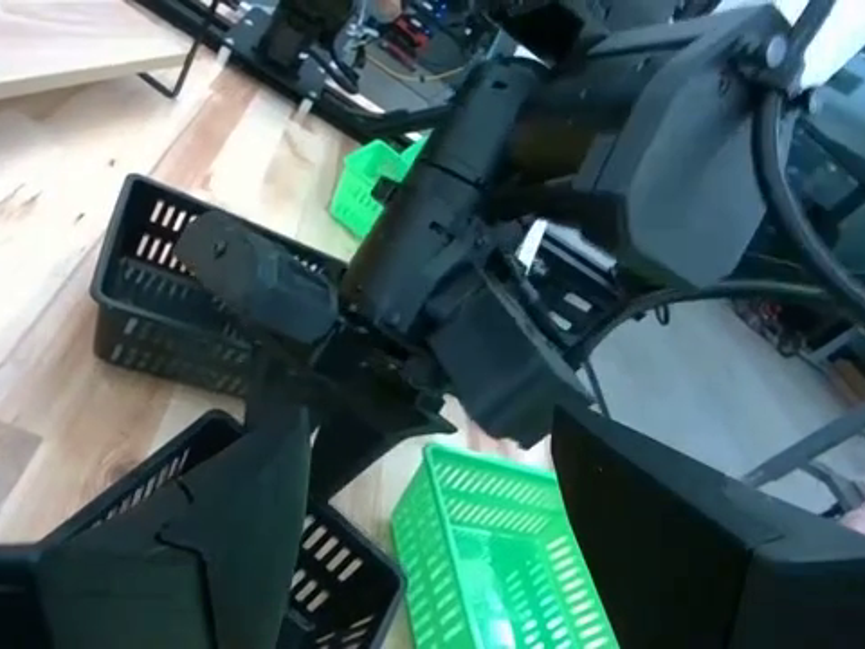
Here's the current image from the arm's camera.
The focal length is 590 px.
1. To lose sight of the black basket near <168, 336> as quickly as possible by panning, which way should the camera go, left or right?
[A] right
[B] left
A
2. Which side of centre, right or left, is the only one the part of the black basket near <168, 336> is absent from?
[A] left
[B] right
B
